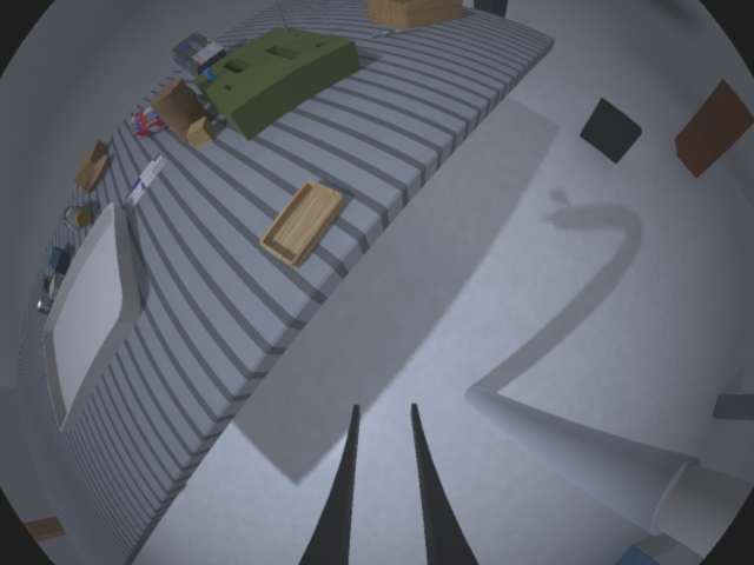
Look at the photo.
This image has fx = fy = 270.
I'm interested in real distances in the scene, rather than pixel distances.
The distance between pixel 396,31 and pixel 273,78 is 231mm.
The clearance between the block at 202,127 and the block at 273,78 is 19mm.
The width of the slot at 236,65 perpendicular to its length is 24mm.
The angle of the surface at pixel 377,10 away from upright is 0 degrees.
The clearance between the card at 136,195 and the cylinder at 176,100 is 34mm.
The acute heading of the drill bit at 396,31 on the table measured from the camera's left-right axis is 22 degrees.
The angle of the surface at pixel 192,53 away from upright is 64 degrees.
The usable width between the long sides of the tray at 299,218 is 33mm.
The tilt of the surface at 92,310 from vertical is 90 degrees.
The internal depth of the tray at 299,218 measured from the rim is 8mm.
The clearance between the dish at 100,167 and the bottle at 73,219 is 35mm.
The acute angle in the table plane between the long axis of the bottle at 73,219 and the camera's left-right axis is 13 degrees.
